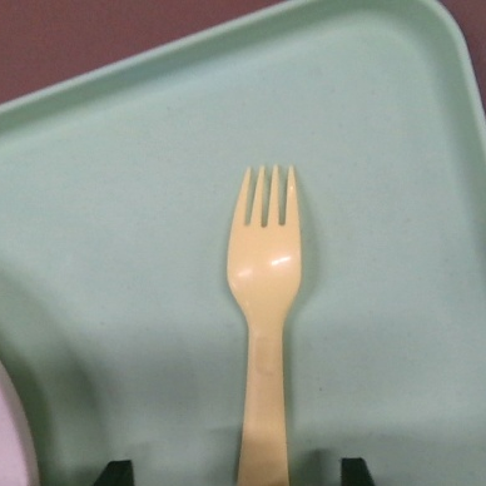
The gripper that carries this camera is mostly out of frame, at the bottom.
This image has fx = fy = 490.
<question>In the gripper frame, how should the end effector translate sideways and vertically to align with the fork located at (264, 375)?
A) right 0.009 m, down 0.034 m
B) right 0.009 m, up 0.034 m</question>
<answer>B</answer>
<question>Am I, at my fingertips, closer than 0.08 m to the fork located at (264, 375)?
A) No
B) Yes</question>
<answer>B</answer>
